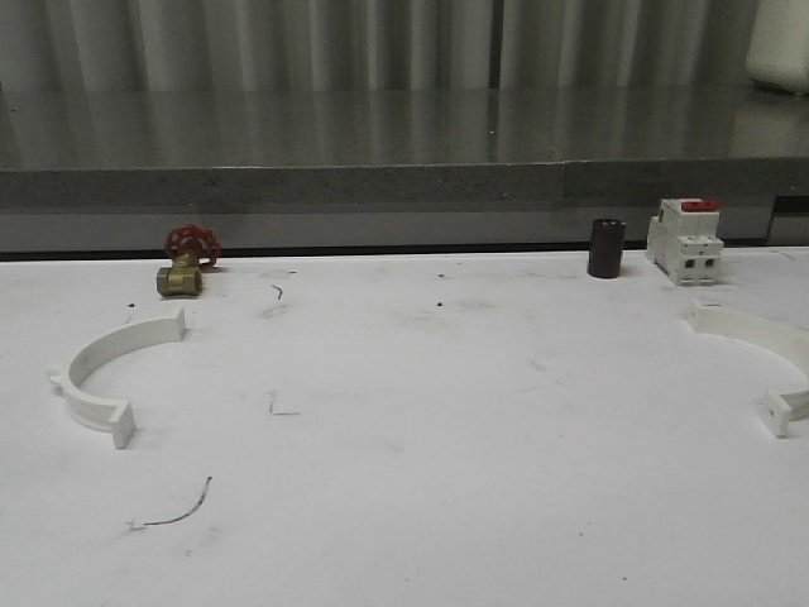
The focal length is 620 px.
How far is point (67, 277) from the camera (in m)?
0.617
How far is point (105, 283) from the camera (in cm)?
60.6
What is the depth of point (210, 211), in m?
0.645
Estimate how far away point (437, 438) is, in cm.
38.0
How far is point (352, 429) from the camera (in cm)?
38.8
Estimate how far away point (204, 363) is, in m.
0.463
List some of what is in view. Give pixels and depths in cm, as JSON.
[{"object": "white half-ring pipe clamp", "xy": [89, 407], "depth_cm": 38.7}, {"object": "grey stone counter slab", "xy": [61, 148], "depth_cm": 128.4}, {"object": "white container in background", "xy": [778, 56], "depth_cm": 101.7}, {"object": "brass valve red handwheel", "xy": [191, 247], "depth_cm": 60.0}, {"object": "dark brown cylindrical coupling", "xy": [606, 235], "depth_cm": 57.6}]
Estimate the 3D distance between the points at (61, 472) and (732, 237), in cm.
65.2
